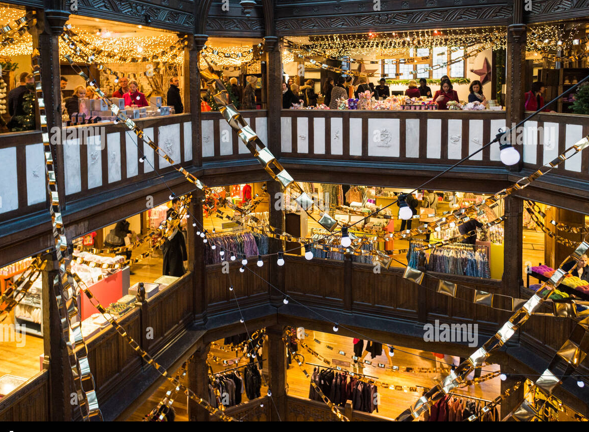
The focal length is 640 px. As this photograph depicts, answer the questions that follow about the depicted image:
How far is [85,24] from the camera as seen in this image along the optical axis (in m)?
9.72

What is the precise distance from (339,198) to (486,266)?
4454 mm

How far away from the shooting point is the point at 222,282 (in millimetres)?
12132

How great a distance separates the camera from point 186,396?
1241 centimetres

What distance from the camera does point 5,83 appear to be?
33.4ft

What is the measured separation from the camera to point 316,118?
12.1 m

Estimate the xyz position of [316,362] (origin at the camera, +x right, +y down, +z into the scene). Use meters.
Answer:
(0.49, 3.29, 14.35)

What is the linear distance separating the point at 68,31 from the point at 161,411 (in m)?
6.61

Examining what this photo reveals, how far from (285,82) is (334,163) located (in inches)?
107

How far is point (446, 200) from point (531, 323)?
6.85 meters

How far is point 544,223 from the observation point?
1363cm

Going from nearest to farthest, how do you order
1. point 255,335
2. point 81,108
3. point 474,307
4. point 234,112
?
point 234,112, point 81,108, point 474,307, point 255,335

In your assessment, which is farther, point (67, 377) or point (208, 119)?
point (208, 119)

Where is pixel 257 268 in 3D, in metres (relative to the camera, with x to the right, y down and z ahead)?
(-0.73, 1.03, 12.62)

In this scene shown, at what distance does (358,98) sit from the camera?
12.0 m

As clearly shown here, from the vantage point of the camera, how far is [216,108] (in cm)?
1186

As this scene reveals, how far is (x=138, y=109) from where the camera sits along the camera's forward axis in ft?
32.9

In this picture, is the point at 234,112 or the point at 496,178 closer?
the point at 234,112

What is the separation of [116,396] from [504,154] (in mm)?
6346

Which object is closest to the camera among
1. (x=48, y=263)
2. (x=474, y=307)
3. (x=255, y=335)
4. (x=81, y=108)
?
(x=48, y=263)

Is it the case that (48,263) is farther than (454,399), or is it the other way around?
(454,399)

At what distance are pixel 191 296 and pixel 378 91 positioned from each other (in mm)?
5683

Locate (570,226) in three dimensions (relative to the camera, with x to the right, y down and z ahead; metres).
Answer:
(5.24, 0.20, 12.10)
